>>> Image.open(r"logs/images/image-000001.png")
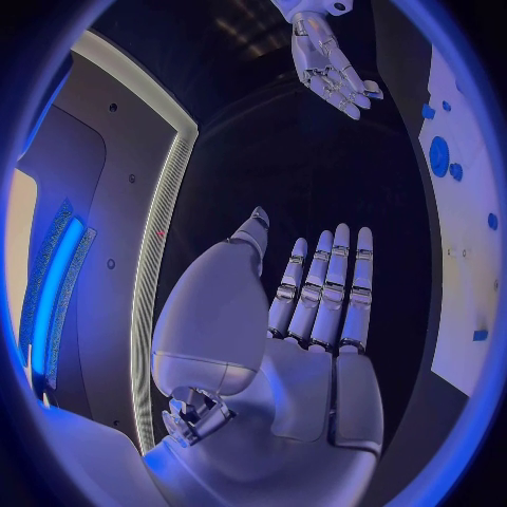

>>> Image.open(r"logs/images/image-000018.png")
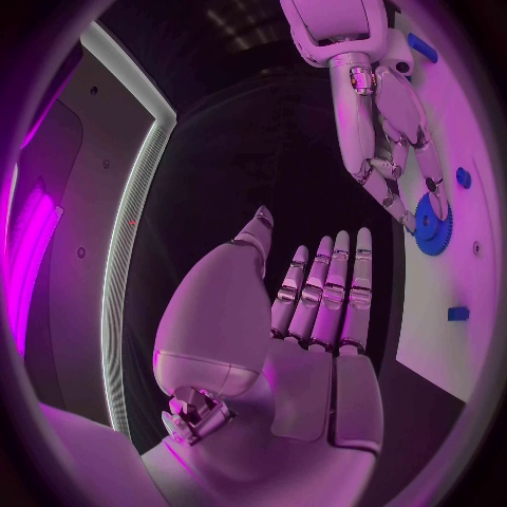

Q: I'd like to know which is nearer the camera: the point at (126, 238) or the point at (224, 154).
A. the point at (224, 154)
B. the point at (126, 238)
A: A
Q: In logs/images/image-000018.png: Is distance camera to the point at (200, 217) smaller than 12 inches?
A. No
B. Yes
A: A
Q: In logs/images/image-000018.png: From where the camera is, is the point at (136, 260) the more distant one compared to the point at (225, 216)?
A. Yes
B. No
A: A
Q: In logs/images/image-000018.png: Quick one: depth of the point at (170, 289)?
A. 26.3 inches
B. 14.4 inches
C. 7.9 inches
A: A
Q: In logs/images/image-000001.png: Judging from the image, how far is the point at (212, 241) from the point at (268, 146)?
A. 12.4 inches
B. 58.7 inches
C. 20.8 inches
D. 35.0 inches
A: C
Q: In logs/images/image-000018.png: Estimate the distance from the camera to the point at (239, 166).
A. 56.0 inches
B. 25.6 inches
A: B
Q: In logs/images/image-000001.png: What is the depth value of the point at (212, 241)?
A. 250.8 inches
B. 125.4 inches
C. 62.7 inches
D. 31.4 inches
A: D
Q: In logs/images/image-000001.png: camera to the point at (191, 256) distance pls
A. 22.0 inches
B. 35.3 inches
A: B
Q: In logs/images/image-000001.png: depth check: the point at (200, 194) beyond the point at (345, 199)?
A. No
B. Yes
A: B
